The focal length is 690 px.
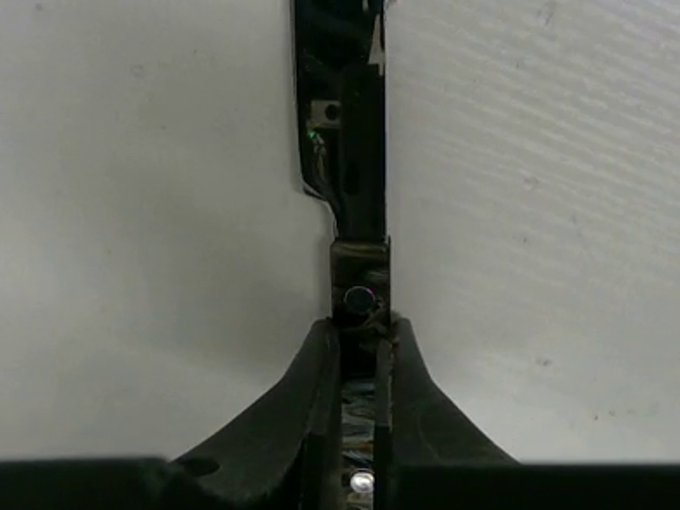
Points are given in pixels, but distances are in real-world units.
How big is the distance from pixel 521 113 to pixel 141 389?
4.11 inches

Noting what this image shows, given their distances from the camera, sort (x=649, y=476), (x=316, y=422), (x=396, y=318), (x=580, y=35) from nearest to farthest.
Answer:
(x=649, y=476) → (x=316, y=422) → (x=580, y=35) → (x=396, y=318)

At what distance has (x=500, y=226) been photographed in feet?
0.455

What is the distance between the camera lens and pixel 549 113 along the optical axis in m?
0.129

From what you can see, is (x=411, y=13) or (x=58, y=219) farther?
(x=58, y=219)

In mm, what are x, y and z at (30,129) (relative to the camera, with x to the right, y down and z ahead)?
(-62, -25, 142)

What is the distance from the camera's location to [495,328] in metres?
0.147

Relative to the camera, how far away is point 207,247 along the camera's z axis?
0.147 m

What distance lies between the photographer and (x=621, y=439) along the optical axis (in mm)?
154

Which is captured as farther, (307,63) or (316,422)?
(307,63)

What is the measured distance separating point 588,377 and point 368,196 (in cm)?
6.5

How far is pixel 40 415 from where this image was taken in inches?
6.60

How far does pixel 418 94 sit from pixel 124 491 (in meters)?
0.108

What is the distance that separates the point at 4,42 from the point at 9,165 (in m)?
0.025

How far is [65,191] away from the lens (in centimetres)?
14.6

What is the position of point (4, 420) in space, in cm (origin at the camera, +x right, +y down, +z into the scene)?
(-8.0, 4.0, 16.9)

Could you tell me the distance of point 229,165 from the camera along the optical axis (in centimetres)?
14.0

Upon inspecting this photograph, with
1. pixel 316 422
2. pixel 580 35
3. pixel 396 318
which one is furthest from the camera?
pixel 396 318

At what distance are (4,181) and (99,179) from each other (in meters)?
0.020

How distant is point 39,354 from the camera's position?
161 millimetres

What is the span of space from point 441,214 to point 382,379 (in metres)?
0.042

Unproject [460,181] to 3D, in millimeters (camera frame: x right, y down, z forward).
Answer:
(24, -15, 136)

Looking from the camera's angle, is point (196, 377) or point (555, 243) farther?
point (196, 377)
